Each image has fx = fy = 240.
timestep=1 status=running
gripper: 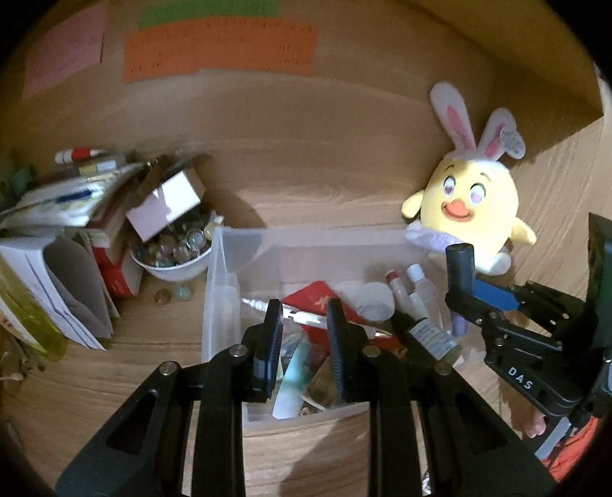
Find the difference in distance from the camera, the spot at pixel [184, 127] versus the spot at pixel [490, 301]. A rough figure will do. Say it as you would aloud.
two inches
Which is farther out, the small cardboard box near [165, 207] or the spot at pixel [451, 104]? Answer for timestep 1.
the spot at pixel [451, 104]
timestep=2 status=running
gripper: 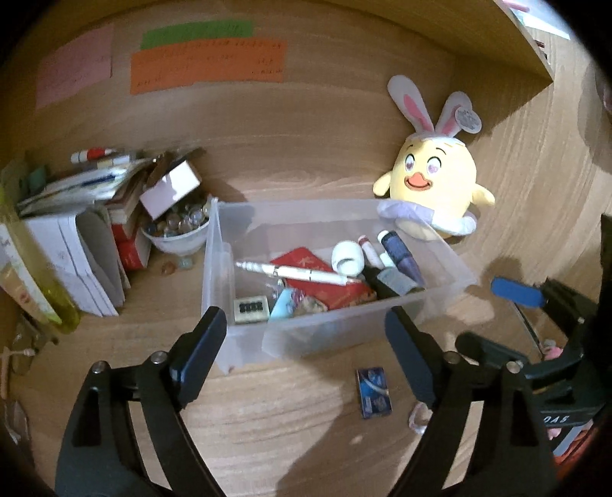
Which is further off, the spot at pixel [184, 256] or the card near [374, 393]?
the spot at pixel [184, 256]
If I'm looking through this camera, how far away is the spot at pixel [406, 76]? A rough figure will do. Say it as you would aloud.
twelve inches
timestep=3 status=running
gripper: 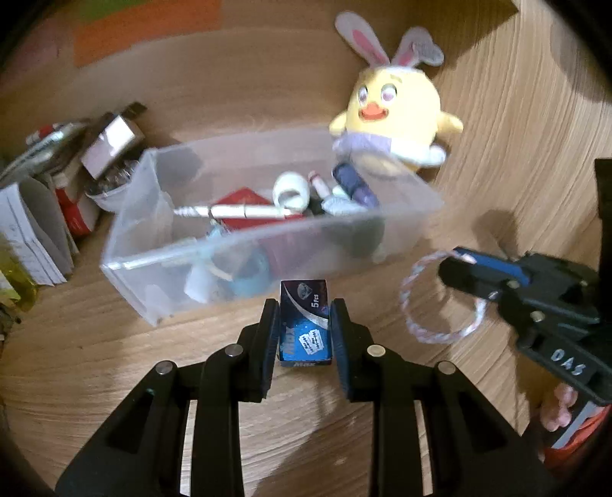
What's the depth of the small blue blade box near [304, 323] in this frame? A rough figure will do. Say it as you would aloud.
five inches
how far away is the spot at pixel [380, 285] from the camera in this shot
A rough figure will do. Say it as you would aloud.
eight inches
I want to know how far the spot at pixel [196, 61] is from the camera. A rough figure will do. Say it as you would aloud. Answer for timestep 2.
eight inches
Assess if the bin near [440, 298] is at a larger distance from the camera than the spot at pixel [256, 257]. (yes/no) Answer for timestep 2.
no
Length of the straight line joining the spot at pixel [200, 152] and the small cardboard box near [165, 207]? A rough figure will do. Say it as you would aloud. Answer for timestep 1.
three inches
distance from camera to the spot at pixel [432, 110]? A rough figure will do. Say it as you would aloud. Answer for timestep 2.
fourteen inches
